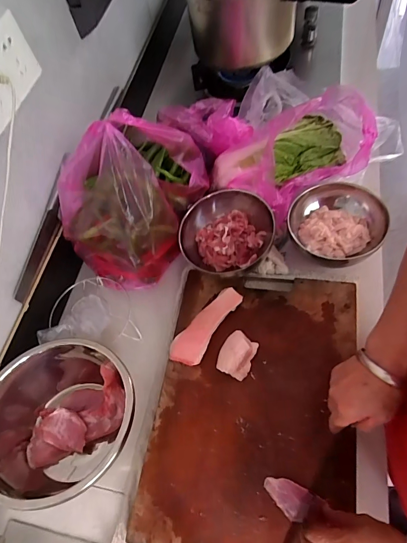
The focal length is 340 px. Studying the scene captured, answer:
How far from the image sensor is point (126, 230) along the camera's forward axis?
23.34 inches

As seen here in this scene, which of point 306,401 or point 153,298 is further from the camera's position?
point 153,298

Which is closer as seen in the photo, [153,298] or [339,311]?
[339,311]

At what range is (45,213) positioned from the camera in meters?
0.626

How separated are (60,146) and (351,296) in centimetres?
59.9

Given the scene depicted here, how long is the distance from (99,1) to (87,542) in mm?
961

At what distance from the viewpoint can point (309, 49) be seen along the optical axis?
0.961 m

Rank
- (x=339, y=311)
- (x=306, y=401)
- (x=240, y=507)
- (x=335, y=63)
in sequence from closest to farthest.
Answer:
(x=240, y=507) → (x=306, y=401) → (x=339, y=311) → (x=335, y=63)

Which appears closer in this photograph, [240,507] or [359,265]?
[240,507]

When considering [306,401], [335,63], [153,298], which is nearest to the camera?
[306,401]

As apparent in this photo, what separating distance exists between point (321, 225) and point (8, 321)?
559 millimetres

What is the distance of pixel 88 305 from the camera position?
60.9 cm

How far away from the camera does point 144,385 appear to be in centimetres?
58.4

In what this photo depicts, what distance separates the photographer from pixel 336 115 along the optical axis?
0.684m

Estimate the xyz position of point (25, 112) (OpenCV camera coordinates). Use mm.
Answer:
(-290, -255, 585)

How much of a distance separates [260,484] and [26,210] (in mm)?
571

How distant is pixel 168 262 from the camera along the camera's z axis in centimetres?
65.2

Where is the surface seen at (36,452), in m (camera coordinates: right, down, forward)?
(-0.257, 0.278, 0.497)

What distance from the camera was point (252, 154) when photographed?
0.633m

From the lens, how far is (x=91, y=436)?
0.507 meters

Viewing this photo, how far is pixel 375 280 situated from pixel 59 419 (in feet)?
1.901

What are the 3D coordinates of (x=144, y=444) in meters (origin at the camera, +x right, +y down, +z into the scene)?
(-0.095, 0.278, 0.518)

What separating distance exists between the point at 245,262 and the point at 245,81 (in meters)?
0.548
